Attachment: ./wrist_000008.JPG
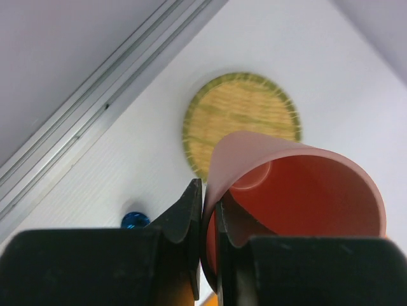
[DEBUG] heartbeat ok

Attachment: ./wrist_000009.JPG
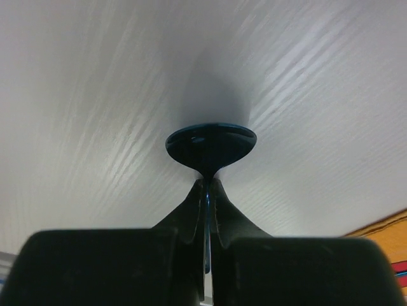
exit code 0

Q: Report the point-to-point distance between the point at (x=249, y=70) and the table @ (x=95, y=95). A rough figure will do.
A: 7cm.
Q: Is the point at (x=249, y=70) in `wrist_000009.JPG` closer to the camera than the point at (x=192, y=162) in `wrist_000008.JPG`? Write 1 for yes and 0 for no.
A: 1
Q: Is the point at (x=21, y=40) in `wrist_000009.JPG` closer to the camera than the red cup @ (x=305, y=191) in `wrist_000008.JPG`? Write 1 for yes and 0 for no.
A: 1
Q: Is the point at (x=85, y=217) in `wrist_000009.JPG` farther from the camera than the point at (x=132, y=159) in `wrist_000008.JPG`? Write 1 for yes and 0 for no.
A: 0
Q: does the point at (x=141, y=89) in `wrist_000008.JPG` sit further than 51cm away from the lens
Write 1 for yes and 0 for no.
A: 0
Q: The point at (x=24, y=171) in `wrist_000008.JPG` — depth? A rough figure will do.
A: 33cm.
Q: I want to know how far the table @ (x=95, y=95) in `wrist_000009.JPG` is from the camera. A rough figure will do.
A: 11cm.
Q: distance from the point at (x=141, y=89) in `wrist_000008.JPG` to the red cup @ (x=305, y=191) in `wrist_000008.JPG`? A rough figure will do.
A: 27cm.
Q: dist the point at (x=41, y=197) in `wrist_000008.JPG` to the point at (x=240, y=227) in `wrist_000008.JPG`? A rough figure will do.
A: 33cm.
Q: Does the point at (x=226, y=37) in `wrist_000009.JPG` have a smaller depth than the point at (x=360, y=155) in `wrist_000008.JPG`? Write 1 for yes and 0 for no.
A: 1
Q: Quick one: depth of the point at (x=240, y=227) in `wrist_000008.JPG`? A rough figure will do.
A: 8cm.
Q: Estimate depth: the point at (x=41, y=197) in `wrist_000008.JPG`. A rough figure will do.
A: 32cm.
